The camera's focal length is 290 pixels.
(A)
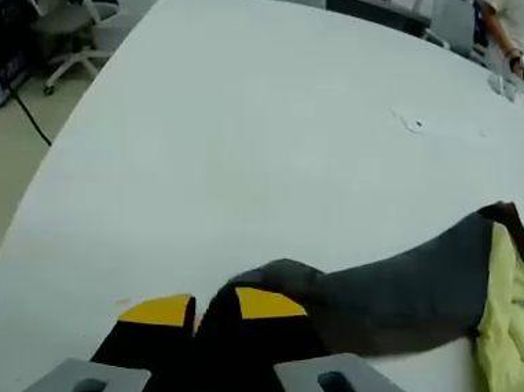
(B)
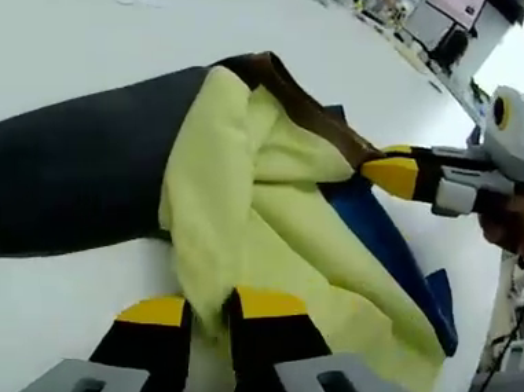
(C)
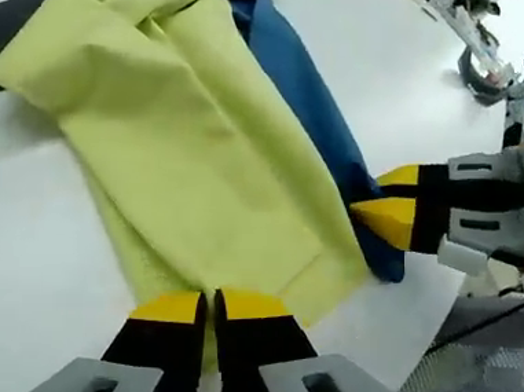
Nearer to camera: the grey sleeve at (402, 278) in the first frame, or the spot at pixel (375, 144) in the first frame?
The grey sleeve at (402, 278) in the first frame sits closer.
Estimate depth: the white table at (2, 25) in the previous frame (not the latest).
Approximately 14.5 cm.
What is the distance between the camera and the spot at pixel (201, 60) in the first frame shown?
40.2 cm.
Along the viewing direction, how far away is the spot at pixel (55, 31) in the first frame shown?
109.4 cm.
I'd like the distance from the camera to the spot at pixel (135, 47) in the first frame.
That's 40.1 cm.
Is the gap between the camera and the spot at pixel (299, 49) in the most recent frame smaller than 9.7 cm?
No.
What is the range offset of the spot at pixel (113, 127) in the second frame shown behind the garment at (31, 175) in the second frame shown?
Approximately 3.9 cm.
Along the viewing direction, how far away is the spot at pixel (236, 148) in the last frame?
15.6 cm, roughly.
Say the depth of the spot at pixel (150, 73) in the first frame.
About 35.4 cm from the camera.
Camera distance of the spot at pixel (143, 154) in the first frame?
26.0 cm from the camera.
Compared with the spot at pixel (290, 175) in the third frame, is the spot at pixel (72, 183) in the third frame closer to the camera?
Yes.
